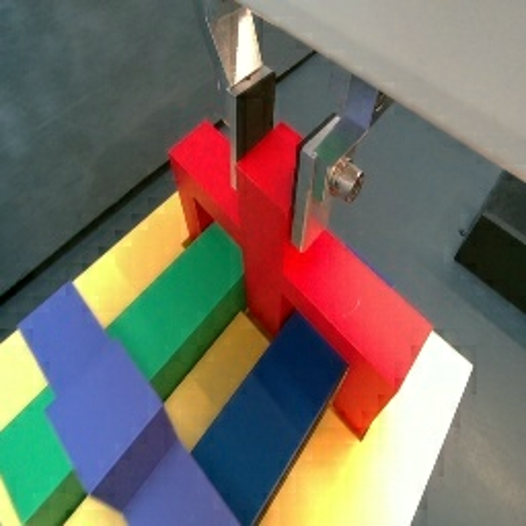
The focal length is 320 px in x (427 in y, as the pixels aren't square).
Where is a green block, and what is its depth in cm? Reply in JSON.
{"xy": [173, 321], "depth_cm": 18.4}
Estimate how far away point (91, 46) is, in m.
0.304
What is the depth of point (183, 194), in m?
0.210
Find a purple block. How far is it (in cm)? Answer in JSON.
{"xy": [111, 426], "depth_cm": 11.2}
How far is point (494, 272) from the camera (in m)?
0.289
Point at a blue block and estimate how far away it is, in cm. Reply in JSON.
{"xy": [245, 453], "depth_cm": 15.2}
